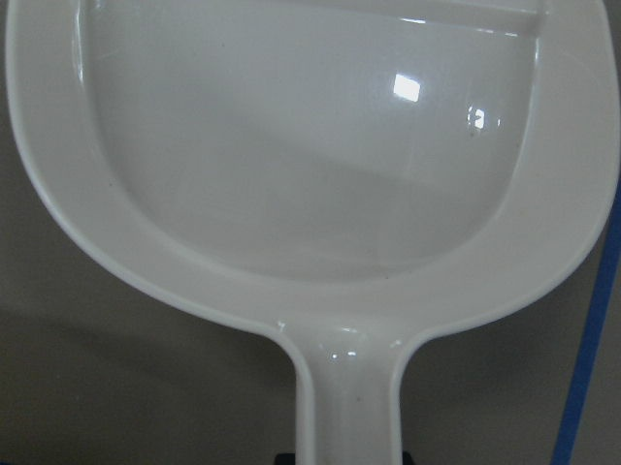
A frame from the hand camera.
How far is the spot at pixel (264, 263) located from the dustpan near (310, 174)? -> approximately 4.4 cm
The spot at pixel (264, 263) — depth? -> approximately 18.6 cm
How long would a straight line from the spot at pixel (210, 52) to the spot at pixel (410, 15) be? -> approximately 9.2 cm
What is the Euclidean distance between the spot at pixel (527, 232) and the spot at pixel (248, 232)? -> approximately 11.6 cm
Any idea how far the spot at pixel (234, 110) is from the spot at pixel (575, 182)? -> approximately 14.7 cm
